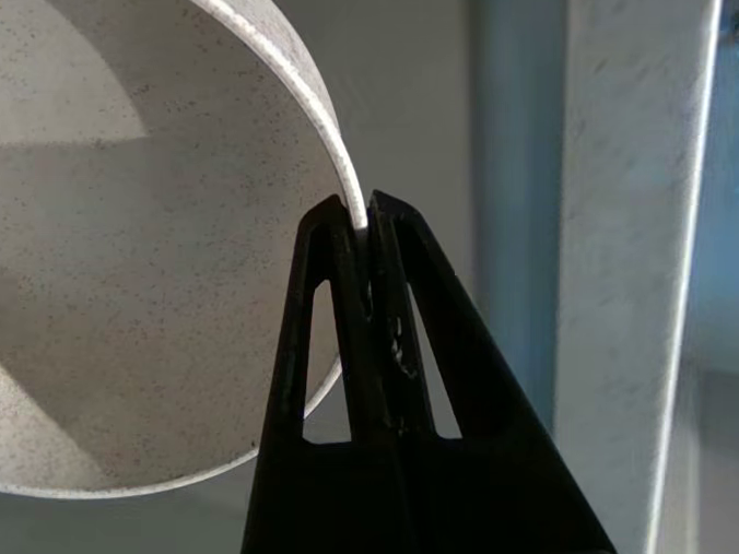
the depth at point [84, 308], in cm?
Its depth is about 18.0 centimetres.
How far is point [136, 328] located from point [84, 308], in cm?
I get 1.4 centimetres.
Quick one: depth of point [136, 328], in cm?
18.2 centimetres.
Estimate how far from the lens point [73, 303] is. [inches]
Depth: 7.1 inches.
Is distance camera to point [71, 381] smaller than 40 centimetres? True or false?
True.
